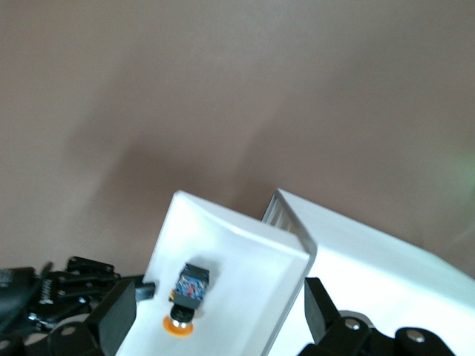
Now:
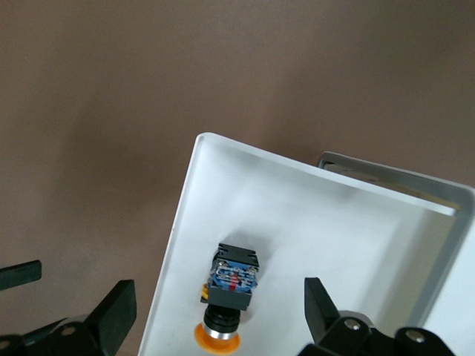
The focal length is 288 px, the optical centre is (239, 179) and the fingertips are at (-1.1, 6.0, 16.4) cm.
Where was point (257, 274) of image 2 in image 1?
[208, 286]
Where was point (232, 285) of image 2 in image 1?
[189, 292]
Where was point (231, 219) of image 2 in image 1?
[194, 248]
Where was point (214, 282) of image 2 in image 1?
[178, 289]
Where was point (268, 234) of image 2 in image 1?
[219, 260]
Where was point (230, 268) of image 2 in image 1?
[189, 281]
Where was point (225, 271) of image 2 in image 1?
[185, 283]
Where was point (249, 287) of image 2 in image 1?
[200, 294]
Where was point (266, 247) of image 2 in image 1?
[217, 268]
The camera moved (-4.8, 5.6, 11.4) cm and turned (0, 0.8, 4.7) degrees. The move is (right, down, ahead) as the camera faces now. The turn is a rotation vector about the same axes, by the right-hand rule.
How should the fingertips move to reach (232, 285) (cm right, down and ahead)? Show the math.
Same point in image 1: (189, 292)
Lens distortion: small
Without the rotation = (189, 292) rotated by (0, -0.8, -4.7) degrees = (194, 296)
Parallax in x = 194 - 232 = -38 px
Pixels from centre = 194 - 239 = -45 px
Depth = (focal length × move right - pixels from centre × move ahead) / parallax = (288 × (-4.8) - (-45) × 11.4) / (-38) = (-1382.4 - (-513)) / (-38) = -869.4 / (-38) = 22.9 cm
Right of the camera = (x - centre x) × depth / focal length = (232 - 239) × 22.9 / 288 = -0.6 cm
Down from the camera = (y - centre y) × depth / focal length = (285 - 179) × 22.9 / 288 = 8.4 cm
Offset = (right, down, depth) - fingertips = (-0.6, 8.4, 22.9) - (-1.1, 6.0, 16.4) = (0.5, 2.4, 6.5) cm
Between the fingers? no
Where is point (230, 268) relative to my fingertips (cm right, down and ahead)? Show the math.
Same point in image 1: (189, 281)
Lens distortion: small
Without the rotation = (189, 281) rotated by (0, -0.8, -4.7) degrees = (193, 285)
Parallax in x = 193 - 230 = -37 px
Pixels from centre = 193 - 239 = -46 px
Depth = (focal length × move right - pixels from centre × move ahead) / parallax = (288 × (-4.8) - (-46) × 11.4) / (-37) = (-1382.4 - (-524.4)) / (-37) = -858 / (-37) = 23.2 cm
Right of the camera = (x - centre x) × depth / focal length = (230 - 239) × 23.2 / 288 = -0.7 cm
Down from the camera = (y - centre y) × depth / focal length = (268 - 179) × 23.2 / 288 = 7.2 cm
Offset = (right, down, depth) - fingertips = (-0.7, 7.2, 23.2) - (-1.1, 6.0, 16.4) = (0.4, 1.2, 6.8) cm
Between the fingers? no
